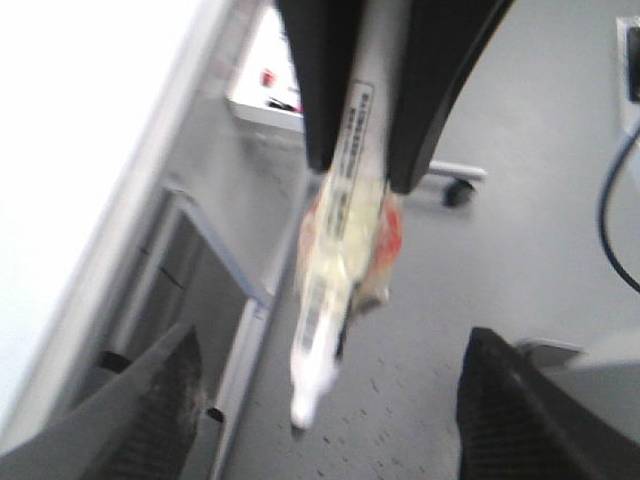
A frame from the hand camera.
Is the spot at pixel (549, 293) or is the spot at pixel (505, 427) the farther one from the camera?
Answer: The spot at pixel (549, 293)
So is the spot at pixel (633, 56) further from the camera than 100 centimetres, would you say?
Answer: No
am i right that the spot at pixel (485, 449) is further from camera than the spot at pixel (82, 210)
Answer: No
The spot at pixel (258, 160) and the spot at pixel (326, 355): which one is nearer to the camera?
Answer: The spot at pixel (326, 355)
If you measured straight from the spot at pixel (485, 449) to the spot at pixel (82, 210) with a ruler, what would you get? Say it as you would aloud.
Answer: Twenty-seven centimetres
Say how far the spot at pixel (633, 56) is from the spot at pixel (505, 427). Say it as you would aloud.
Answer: Forty-five centimetres
